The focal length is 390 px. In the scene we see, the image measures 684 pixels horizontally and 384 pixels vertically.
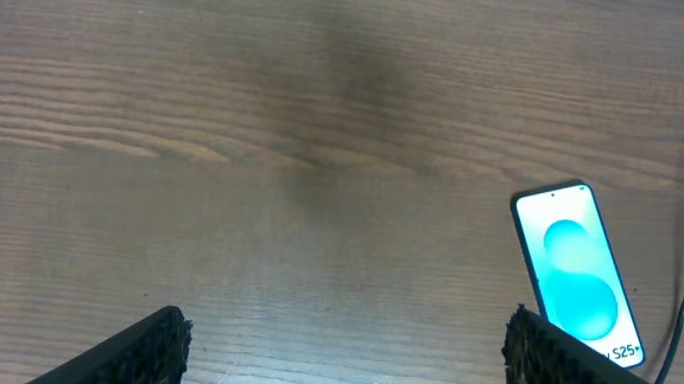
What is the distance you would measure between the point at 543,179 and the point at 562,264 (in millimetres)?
77

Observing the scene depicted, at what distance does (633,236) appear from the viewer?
337mm

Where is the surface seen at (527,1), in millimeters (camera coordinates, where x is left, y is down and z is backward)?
(-187, -191, -381)

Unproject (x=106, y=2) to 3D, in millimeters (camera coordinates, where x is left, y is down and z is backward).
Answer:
(215, -173, -354)

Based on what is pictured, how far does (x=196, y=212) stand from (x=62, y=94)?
6.23 inches

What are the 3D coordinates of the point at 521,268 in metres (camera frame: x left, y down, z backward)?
(-0.154, 0.066, -0.326)

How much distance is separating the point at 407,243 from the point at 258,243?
0.124 meters

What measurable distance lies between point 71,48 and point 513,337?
410 mm

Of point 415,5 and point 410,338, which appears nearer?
point 410,338

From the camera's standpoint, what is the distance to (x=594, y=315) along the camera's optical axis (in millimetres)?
312

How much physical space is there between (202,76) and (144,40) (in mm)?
63

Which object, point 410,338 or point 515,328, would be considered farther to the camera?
point 410,338

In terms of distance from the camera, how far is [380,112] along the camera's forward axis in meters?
0.348

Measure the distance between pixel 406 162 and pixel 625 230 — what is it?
207mm

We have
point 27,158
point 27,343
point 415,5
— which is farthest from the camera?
point 415,5

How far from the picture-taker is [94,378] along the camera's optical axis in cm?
6.4

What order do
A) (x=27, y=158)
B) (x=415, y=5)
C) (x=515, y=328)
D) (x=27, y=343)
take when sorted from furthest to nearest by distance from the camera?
(x=415, y=5), (x=27, y=158), (x=27, y=343), (x=515, y=328)

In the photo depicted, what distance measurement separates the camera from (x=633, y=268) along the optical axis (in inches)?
13.05

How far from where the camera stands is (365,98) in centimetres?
34.9

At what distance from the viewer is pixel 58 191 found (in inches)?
12.50

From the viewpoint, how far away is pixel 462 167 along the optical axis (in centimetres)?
34.2

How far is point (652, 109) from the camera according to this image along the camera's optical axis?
365 mm

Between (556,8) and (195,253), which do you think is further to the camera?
(556,8)
